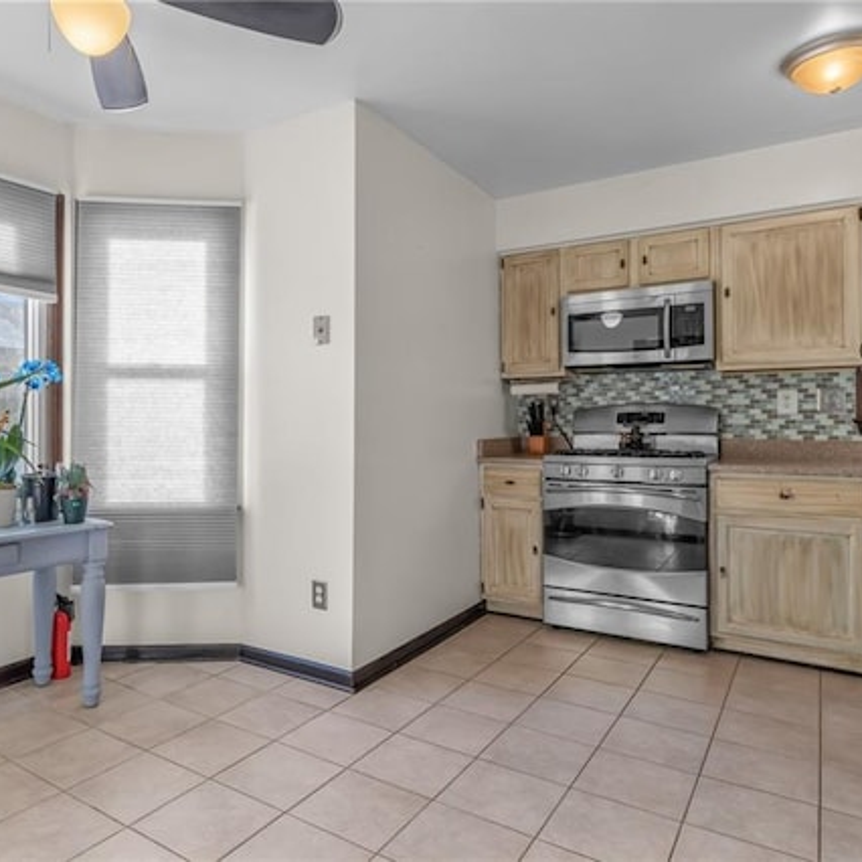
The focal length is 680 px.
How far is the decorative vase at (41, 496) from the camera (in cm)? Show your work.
Endpoints: (40, 468), (40, 523)
True size ≈ 21.2 cm
Apparent size = 523 - 468 = 55 px
Distance = focal length × true size / apparent size = 680 × 21.2 / 55 = 262.1 cm
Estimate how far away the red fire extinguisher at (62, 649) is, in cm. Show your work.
Endpoints: (61, 609), (61, 680)
True size ≈ 30.2 cm
Apparent size = 680 - 609 = 71 px
Distance = focal length × true size / apparent size = 680 × 30.2 / 71 = 289.2 cm
